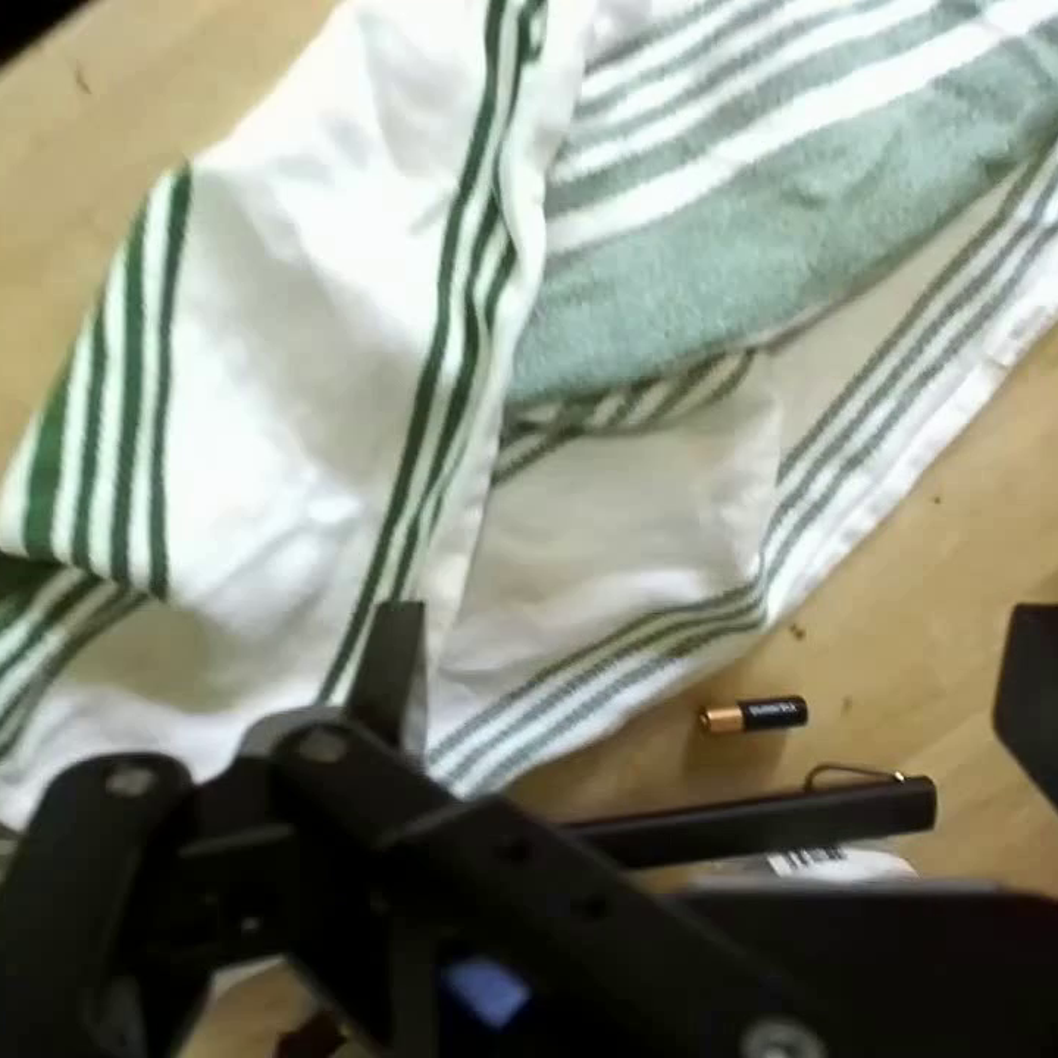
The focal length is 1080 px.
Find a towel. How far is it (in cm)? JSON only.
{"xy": [567, 313], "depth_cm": 35.8}
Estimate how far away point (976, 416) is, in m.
0.46
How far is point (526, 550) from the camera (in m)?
0.39
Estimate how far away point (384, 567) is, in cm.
38.3
